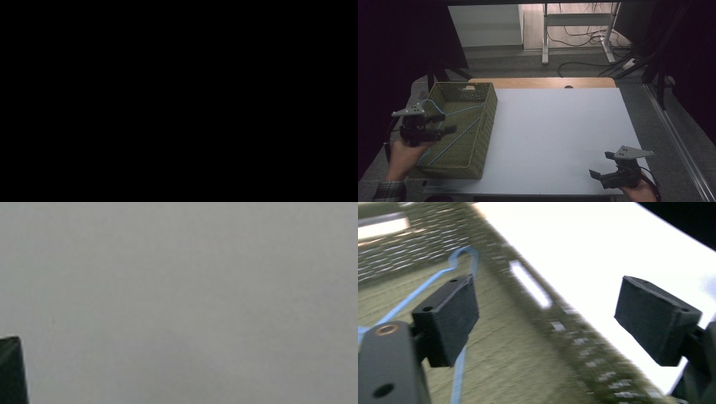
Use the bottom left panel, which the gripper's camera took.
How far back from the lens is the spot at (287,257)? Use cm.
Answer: 24.8
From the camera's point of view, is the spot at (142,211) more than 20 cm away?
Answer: yes
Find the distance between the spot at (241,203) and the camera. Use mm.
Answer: 280
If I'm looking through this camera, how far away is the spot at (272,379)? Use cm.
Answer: 20.7
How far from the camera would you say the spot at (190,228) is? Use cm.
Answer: 27.6
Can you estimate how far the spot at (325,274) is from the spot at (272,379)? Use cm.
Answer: 6.7
